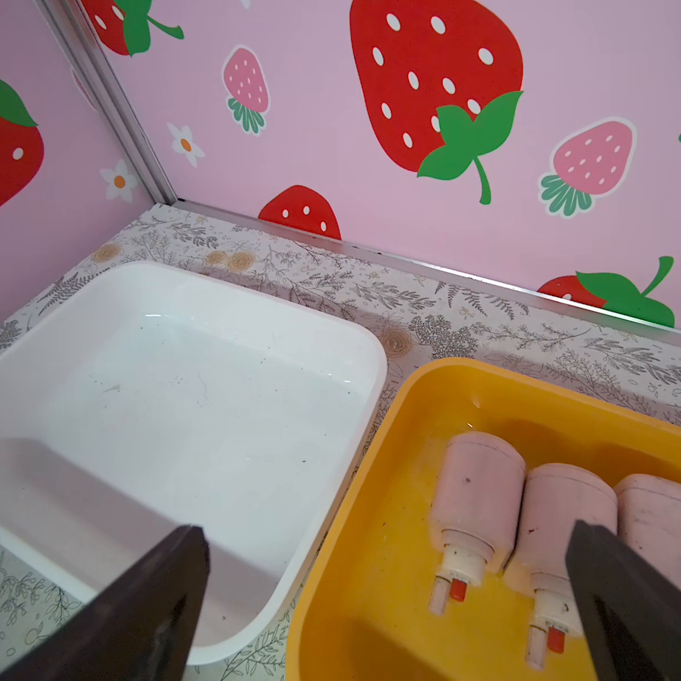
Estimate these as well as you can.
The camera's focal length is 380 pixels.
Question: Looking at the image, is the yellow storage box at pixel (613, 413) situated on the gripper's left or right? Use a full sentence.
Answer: To bring the tool in line with the yellow storage box at pixel (613, 413), nudge it right.

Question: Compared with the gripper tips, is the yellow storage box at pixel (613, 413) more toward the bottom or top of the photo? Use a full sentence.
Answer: The yellow storage box at pixel (613, 413) is closer to the top edge than the gripper tips.

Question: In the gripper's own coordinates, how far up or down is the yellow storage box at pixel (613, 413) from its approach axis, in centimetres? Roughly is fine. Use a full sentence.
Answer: The TCP, moving up or down in the end effector's frame to center on the yellow storage box at pixel (613, 413), needs to go 9 centimetres down.

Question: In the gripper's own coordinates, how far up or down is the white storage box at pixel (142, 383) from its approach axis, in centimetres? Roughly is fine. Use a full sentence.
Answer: In gripper coordinates, the vertical correction needed to align with the white storage box at pixel (142, 383) is 14 centimetres down.

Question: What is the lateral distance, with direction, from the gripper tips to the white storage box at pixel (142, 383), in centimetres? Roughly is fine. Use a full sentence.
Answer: Measured left/right from the fingertips, the white storage box at pixel (142, 383) sits 27 centimetres to the left.

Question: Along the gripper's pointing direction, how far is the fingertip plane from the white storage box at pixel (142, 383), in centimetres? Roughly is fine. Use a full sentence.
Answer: In the gripper's forward direction, the gap from the tips to the white storage box at pixel (142, 383) measures 29 centimetres.

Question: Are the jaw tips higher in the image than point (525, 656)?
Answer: Yes.

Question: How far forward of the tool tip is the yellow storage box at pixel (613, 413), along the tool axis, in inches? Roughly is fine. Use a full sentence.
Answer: Projected onto the approach axis, the distance from the fingertips to the yellow storage box at pixel (613, 413) comes to 7 inches.

